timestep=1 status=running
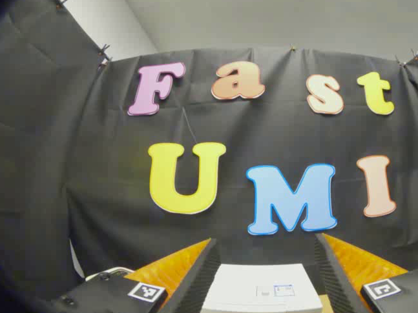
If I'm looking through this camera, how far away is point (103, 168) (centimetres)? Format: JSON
{"answer_cm": 89.7}
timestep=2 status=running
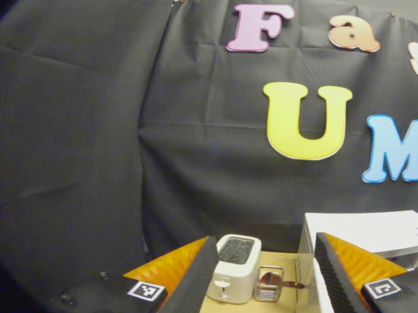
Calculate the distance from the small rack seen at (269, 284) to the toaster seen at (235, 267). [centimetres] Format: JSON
{"answer_cm": 13.1}
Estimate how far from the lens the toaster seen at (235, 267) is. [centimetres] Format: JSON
{"answer_cm": 44.2}
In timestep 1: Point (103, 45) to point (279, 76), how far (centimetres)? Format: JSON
{"answer_cm": 128.0}
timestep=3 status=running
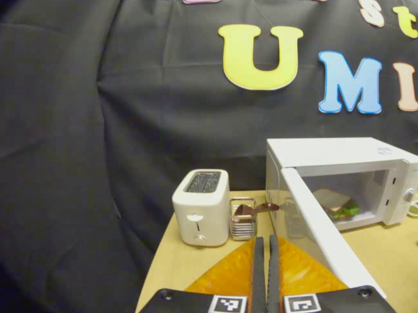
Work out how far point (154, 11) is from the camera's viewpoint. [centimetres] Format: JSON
{"answer_cm": 65.6}
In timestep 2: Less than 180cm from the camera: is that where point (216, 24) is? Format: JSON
{"answer": true}
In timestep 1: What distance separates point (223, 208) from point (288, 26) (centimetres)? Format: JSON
{"answer_cm": 215.9}
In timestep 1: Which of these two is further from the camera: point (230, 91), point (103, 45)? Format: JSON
{"answer": "point (103, 45)"}
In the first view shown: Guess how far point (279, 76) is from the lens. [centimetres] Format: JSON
{"answer_cm": 85.4}
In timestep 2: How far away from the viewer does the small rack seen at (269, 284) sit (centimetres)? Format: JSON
{"answer_cm": 45.2}
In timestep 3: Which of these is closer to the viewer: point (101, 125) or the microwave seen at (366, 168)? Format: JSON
{"answer": "microwave seen at (366, 168)"}
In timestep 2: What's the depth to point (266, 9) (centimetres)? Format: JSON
{"answer_cm": 69.9}
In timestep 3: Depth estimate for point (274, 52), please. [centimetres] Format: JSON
{"answer_cm": 69.7}
